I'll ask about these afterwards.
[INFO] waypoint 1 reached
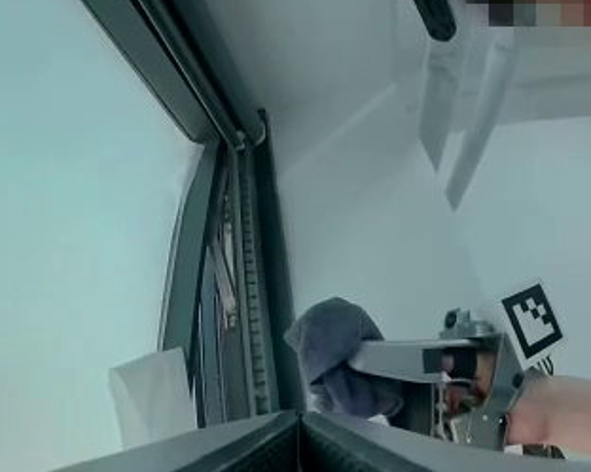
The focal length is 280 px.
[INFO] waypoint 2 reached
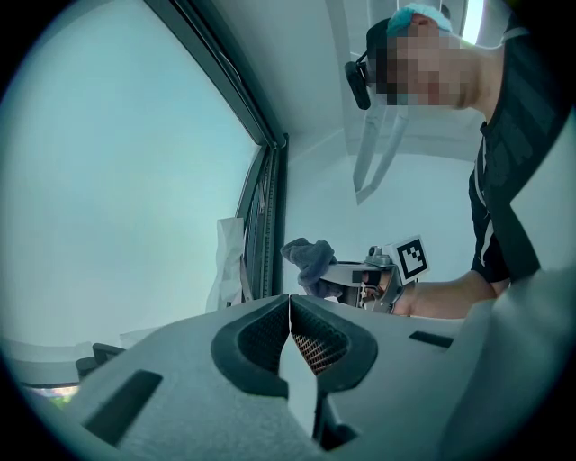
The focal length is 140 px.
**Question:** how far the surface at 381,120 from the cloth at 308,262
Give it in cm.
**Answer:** 100.3 cm

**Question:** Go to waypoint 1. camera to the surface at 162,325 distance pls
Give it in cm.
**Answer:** 34.6 cm

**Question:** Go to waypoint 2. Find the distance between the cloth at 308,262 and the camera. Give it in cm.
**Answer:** 20.2 cm

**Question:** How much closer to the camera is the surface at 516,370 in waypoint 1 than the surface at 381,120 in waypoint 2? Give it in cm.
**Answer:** 44.5 cm

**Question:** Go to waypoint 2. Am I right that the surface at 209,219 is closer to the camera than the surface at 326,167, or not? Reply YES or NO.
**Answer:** YES

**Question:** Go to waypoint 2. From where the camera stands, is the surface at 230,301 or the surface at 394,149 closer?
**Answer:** The surface at 230,301

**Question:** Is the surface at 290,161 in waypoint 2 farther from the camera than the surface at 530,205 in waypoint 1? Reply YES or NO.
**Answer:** NO

